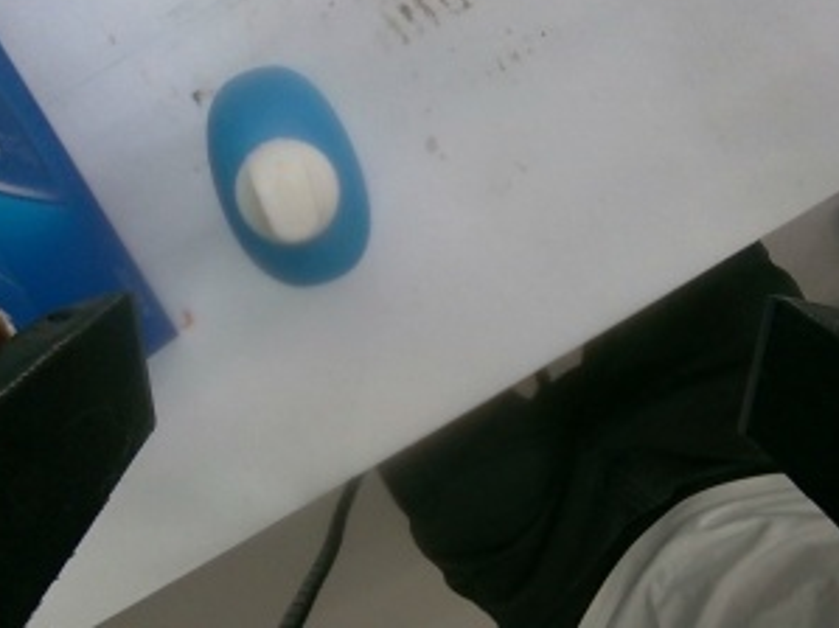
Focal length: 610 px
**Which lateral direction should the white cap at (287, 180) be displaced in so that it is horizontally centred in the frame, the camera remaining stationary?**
right

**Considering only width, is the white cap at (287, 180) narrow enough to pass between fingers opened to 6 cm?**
Yes.

